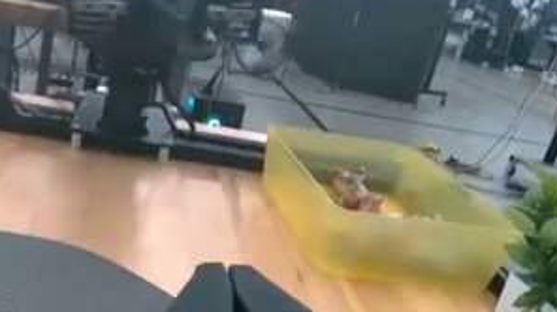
Q: Point x=275, y=247 or point x=170, y=141: which one is farther away from the camera?
A: Point x=170, y=141.
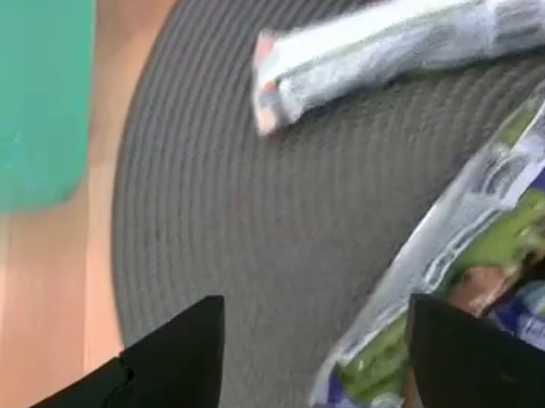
Q: Point x=198, y=222 or point x=212, y=309: which one is farther away from the camera?
A: Point x=198, y=222.
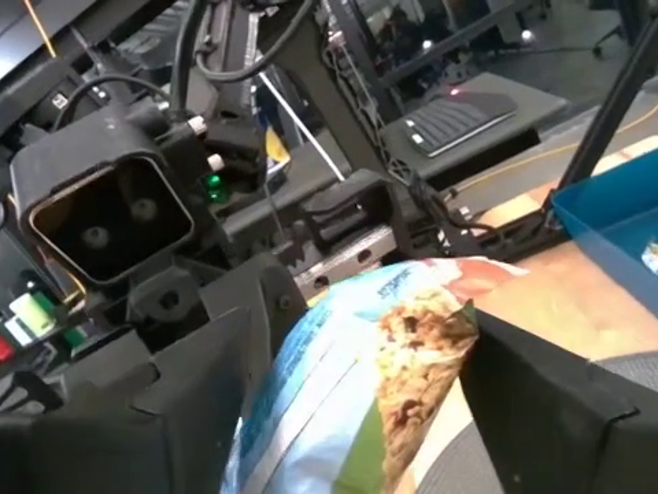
Q: Point x=55, y=401 or point x=564, y=277: which one is farther away from the camera?
A: Point x=564, y=277.
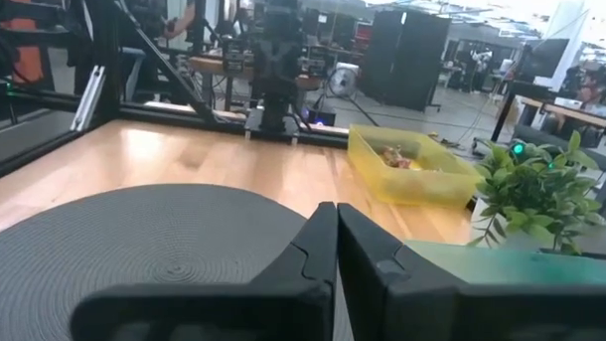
Q: Point x=405, y=207 or point x=519, y=253: which one is farther away from the camera?
A: Point x=405, y=207.
